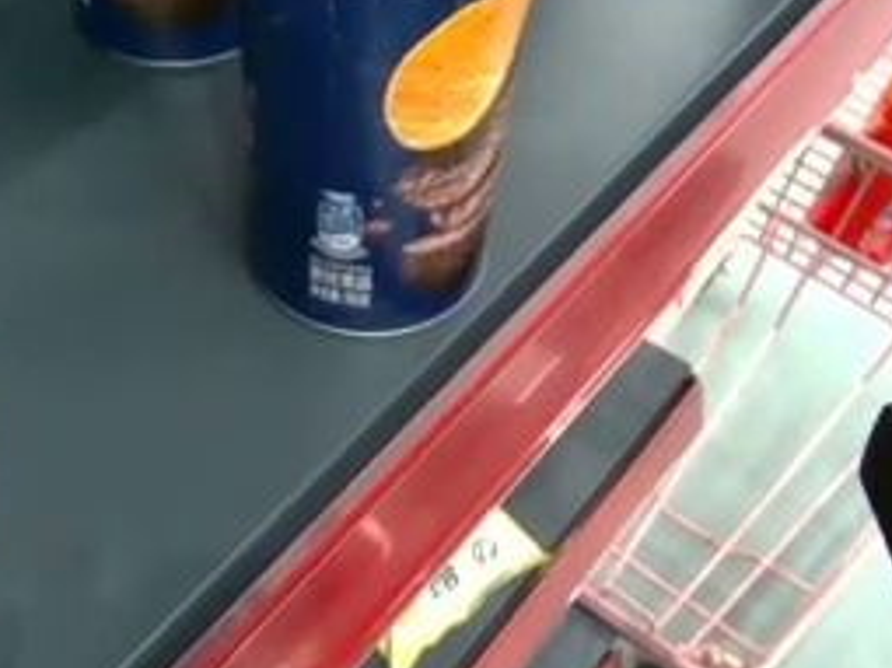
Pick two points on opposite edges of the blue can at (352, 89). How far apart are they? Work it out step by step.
True size ~ 6.0 cm
Endpoints: (246, 89), (508, 89)
Size in pixels = 508 - 246 = 262 px
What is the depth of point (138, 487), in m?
0.28
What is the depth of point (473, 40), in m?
0.24
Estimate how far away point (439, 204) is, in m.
0.28
